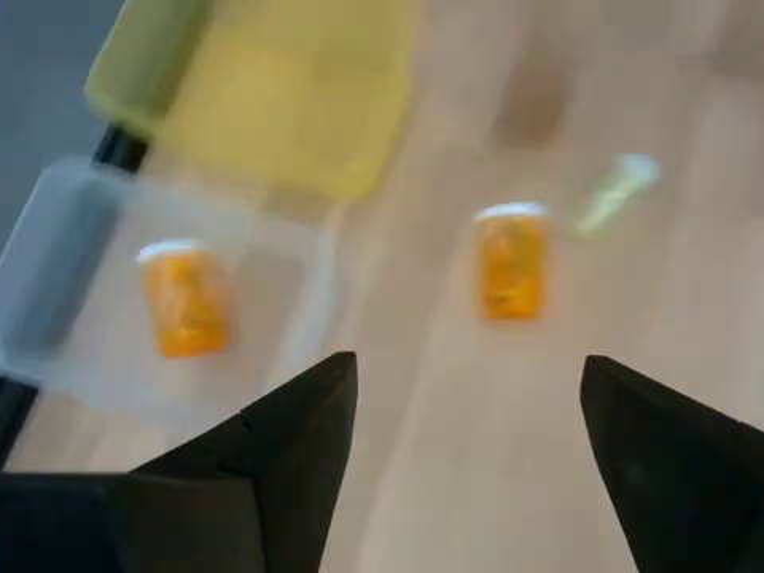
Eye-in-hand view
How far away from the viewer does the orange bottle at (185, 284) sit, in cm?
31.5 centimeters
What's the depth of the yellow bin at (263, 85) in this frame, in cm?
38.0 centimeters
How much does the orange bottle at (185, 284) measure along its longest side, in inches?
2.8 inches
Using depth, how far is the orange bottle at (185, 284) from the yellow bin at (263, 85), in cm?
16.4 centimeters
